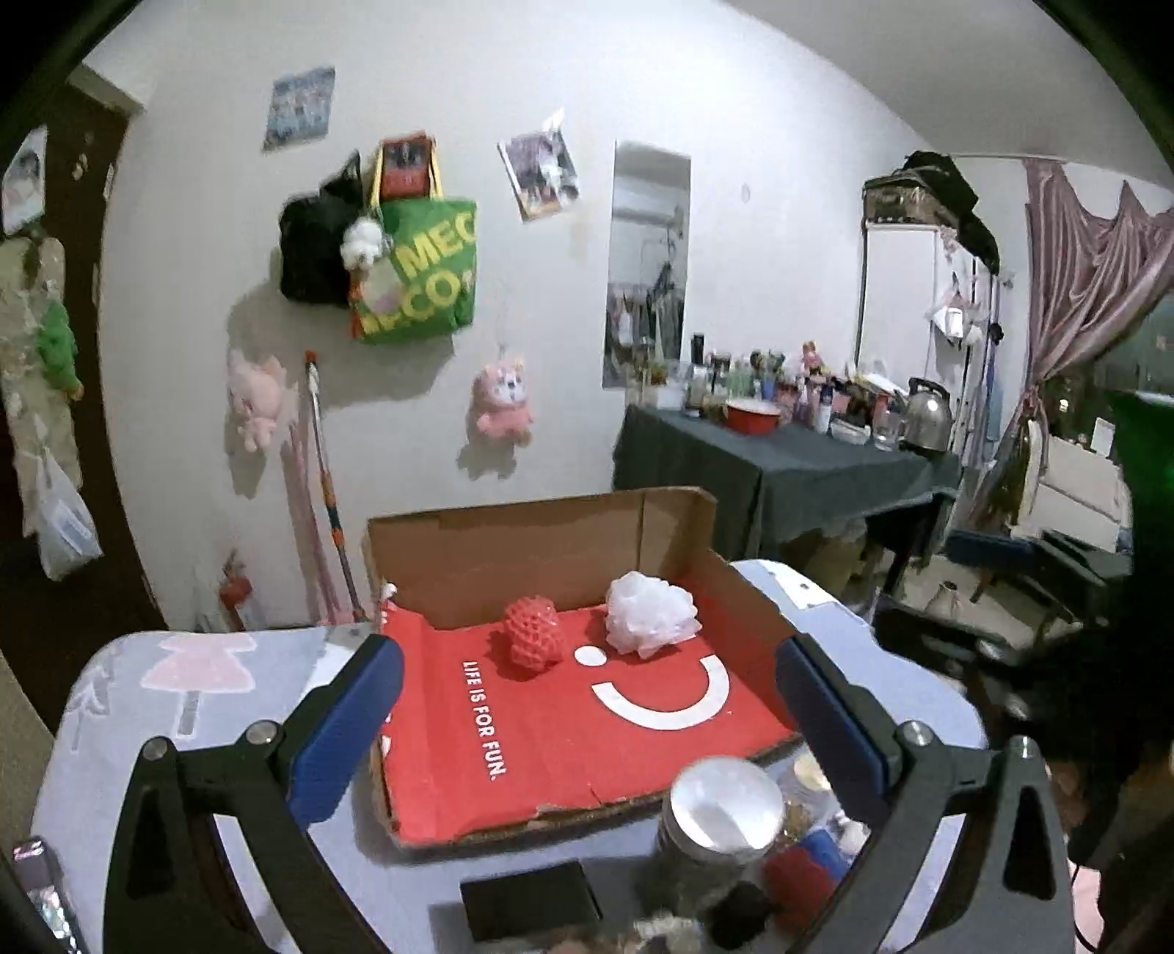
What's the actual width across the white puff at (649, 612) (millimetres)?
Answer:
90 millimetres
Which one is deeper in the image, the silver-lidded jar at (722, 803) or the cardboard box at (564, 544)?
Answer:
the cardboard box
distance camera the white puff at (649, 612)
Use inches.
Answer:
16.6 inches
